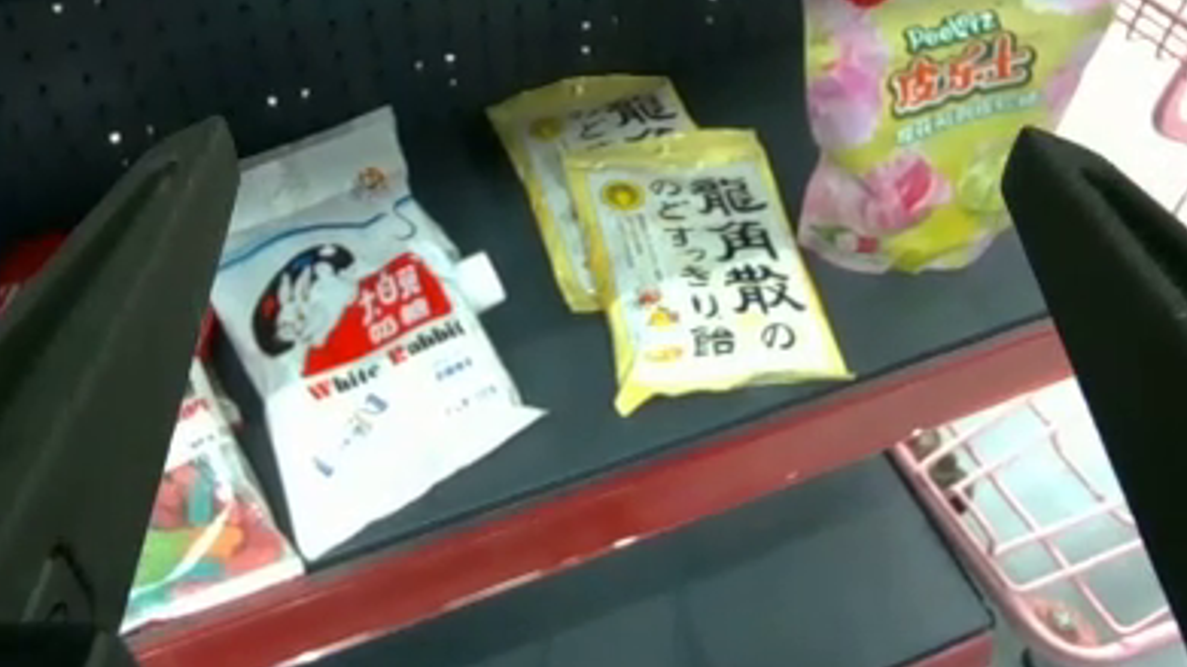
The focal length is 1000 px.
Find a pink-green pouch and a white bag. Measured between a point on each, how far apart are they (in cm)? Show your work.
Pink-green pouch: pixel (954, 95), depth ≈ 54.6 cm
White bag: pixel (354, 354), depth ≈ 52.6 cm
Offset in the image plane ≈ 35.3 cm
Depth offset = 54.6 - 52.6 = 2.0 cm
Straight-line distance = sqrt(offset in the image plane^2 + depth offset^2) = sqrt(35.3^2 + 2.0^2) = 35.4 cm
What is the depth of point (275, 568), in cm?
48.3
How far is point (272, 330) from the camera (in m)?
0.527
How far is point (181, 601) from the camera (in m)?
0.467
